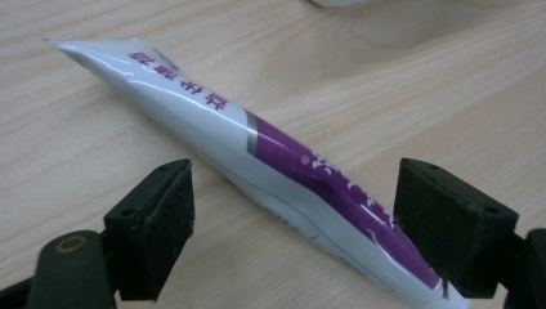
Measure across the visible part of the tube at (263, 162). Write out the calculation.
Actual size: about 3.1 cm
Endpoints: (243, 192), (285, 133)
Apparent size = sqrt((285 - 243)^2 + (192 - 133)^2) = 72 px
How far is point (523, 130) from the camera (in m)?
0.180
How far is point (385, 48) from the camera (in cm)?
16.2
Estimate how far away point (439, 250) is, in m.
0.075
